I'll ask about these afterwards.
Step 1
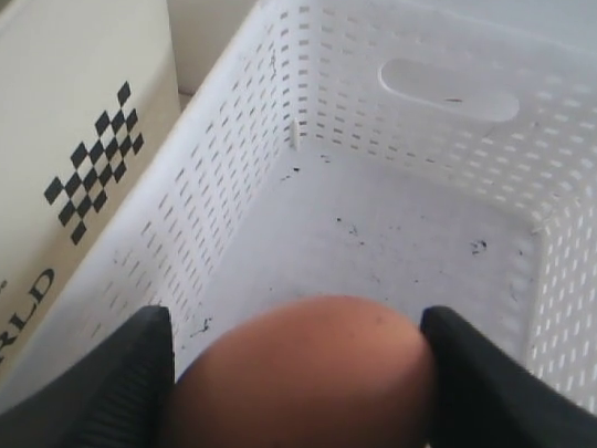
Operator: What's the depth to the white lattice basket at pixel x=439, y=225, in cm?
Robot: The camera is 24.4 cm from the white lattice basket at pixel x=439, y=225.
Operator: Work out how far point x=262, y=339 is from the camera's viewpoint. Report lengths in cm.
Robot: Maybe 10.1 cm.
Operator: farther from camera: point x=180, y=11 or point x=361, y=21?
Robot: My answer is point x=180, y=11.
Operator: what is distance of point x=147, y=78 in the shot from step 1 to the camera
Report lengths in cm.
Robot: About 18.1 cm.
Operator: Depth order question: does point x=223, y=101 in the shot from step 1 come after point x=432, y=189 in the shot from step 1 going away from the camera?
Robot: no
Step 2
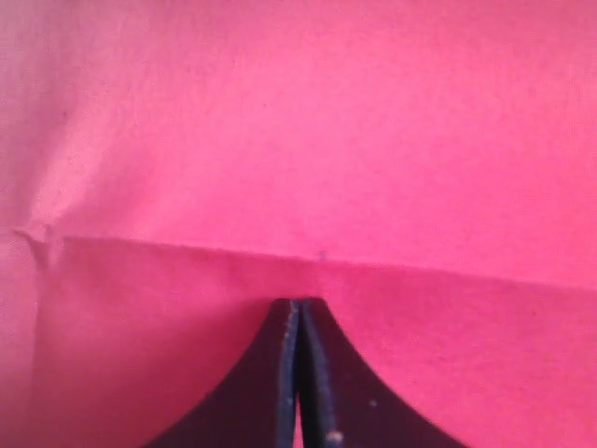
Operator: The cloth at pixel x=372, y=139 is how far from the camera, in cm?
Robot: The cloth at pixel x=372, y=139 sits about 12.2 cm away.
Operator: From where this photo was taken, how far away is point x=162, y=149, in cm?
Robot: Approximately 12.5 cm.
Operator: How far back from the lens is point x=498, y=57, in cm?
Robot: About 12.2 cm from the camera.
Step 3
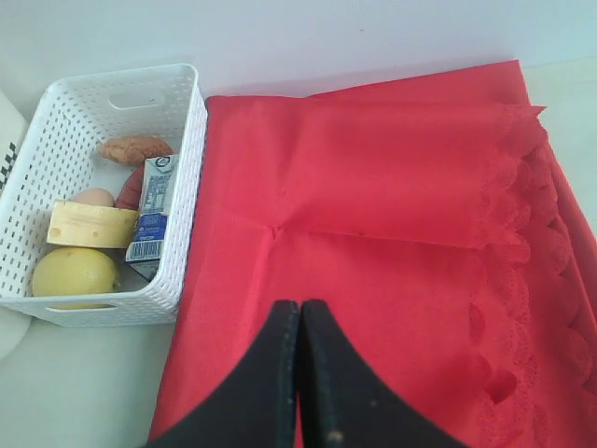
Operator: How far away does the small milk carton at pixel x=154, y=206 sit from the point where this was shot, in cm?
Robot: It's roughly 37.5 cm from the lens.
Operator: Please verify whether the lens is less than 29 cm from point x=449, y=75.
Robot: no
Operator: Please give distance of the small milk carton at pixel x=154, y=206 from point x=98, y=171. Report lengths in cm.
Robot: Estimated: 13.0 cm.
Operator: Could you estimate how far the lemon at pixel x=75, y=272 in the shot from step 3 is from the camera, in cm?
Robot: That's 35.3 cm.
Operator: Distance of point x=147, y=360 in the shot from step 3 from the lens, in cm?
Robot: It's 36.4 cm away.
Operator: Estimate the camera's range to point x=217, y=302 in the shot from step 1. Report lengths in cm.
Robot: Depth: 22.4 cm.
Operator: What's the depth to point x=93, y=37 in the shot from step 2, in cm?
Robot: It's 12.5 cm away.
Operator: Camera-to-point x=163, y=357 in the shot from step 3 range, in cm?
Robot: Somewhere near 36.4 cm.
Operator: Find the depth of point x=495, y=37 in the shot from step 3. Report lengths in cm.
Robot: About 40.9 cm.
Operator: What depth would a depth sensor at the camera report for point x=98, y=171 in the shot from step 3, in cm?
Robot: Close to 46.7 cm.
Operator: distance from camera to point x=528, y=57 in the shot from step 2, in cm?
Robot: It's about 12.2 cm away.
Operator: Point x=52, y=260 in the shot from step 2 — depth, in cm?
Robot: That's 12.6 cm.
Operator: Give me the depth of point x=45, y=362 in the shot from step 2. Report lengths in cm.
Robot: It's roughly 12.1 cm from the lens.
